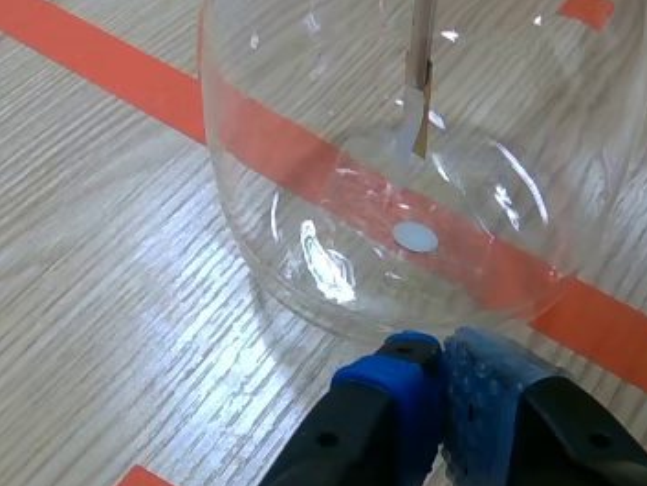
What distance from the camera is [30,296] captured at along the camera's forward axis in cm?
19.2

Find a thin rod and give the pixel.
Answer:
[426, 43]

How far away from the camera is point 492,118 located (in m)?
0.21

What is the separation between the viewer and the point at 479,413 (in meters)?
0.10

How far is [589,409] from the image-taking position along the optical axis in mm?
91

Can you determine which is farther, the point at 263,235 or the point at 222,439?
the point at 263,235

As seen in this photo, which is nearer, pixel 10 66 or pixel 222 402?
pixel 222 402

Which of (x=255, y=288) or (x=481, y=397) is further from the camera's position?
(x=255, y=288)

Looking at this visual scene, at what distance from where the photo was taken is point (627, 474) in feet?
0.25

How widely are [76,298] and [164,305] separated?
0.02m

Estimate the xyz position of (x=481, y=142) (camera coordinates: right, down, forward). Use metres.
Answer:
(0.045, -0.028, 0.208)

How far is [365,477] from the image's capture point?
8.6 centimetres

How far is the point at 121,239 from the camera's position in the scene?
0.20 metres

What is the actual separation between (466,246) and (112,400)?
0.10 m

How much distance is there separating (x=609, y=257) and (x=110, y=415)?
0.429 ft

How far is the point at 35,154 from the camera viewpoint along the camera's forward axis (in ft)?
0.73

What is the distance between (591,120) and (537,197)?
0.130ft

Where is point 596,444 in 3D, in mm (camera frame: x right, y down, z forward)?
(34, 25, 85)
